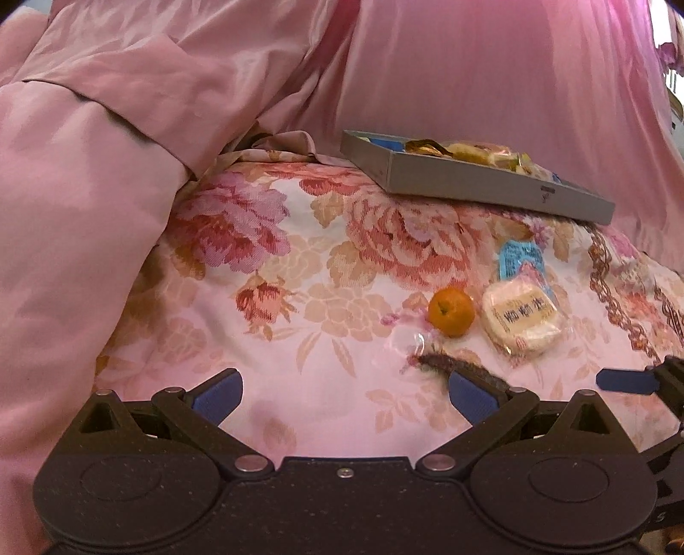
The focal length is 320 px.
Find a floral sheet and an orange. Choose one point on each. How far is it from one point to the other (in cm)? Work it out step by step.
Floral sheet: pixel (278, 270), depth ~ 24.9 cm
Orange: pixel (449, 309), depth ~ 22.4 cm
Gap across the image ~ 13.1 cm
Depth gap = 24.9 - 22.4 = 2.5 cm
Total distance = sqrt(gap across the image**2 + depth gap**2) = sqrt(13.1**2 + 2.5**2) = 13.3 cm
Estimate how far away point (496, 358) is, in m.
0.217
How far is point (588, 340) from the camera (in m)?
0.242
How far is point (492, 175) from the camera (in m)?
0.259
